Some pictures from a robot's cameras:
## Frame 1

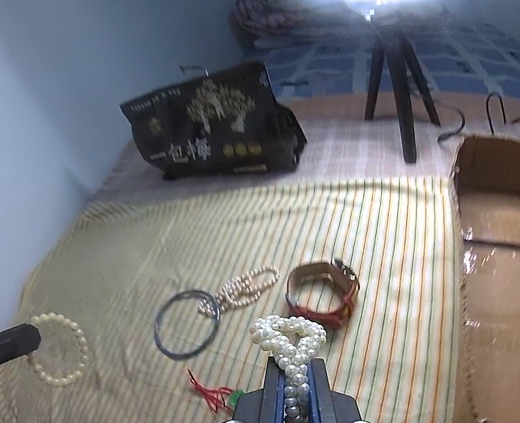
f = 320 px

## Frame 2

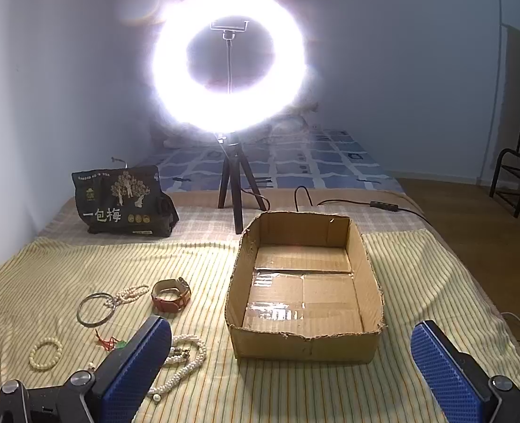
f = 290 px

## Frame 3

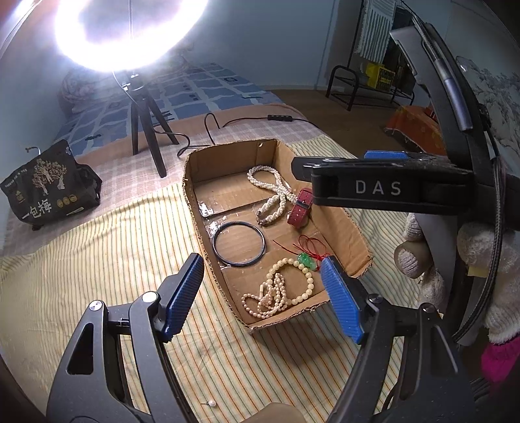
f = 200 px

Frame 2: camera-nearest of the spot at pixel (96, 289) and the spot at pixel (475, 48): spot at pixel (96, 289)
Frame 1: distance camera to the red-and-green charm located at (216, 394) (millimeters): 223
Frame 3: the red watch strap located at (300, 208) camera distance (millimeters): 254
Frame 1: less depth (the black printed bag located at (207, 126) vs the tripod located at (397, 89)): tripod
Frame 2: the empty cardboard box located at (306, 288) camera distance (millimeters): 413
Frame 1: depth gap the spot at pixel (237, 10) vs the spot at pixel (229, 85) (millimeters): 628
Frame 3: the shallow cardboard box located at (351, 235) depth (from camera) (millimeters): 239
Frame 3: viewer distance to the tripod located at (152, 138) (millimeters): 321
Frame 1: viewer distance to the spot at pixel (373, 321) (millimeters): 225
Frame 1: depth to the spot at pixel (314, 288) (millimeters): 268
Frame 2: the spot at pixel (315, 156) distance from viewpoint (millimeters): 1159
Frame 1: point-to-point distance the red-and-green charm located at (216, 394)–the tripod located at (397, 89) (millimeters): 374
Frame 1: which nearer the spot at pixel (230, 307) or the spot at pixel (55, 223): spot at pixel (230, 307)
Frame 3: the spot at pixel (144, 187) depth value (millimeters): 326
